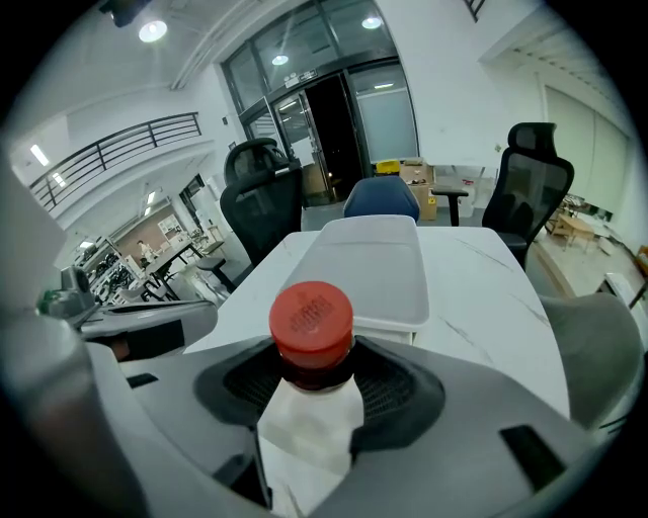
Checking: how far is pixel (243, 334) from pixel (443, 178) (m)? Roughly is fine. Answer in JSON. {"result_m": 2.7}
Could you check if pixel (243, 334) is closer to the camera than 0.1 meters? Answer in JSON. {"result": false}
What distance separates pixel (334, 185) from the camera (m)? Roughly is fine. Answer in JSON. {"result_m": 3.0}
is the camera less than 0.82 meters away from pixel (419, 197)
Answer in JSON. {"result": false}
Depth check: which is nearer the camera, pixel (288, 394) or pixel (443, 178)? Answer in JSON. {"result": "pixel (288, 394)"}
